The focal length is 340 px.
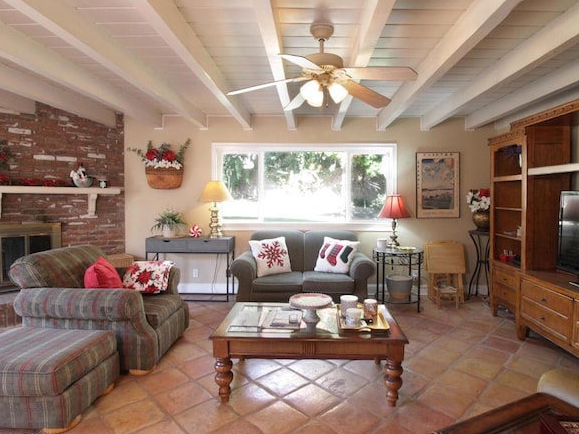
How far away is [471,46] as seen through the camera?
213 cm

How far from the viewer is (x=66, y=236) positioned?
4224 millimetres

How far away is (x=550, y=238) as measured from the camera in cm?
311

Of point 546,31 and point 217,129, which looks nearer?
point 546,31

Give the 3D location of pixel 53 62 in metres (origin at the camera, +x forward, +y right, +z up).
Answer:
(2.66, -1.79, 1.17)

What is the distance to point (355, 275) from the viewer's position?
139 inches

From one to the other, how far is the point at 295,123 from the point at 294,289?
7.12 feet

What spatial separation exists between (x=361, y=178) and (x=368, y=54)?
244 centimetres

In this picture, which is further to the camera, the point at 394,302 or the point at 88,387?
the point at 394,302

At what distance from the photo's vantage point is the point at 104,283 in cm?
261

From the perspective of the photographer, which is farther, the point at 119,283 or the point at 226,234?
the point at 226,234

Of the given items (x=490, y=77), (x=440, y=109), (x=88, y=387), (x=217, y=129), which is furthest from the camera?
(x=217, y=129)

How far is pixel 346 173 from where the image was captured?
4.66m

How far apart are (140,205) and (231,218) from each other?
1.22m

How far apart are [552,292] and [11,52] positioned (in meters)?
4.26

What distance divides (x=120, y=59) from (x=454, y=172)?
3.98 metres

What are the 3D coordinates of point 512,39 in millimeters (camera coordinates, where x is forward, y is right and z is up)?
(2377, 1564, 1243)

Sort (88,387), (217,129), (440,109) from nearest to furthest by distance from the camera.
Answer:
(88,387)
(440,109)
(217,129)

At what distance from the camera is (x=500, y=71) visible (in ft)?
8.92

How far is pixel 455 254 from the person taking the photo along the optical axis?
14.0ft

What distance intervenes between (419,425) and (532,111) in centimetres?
355

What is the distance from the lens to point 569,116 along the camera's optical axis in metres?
2.76

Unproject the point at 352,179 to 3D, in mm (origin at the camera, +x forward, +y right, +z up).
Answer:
(4668, 865, 511)
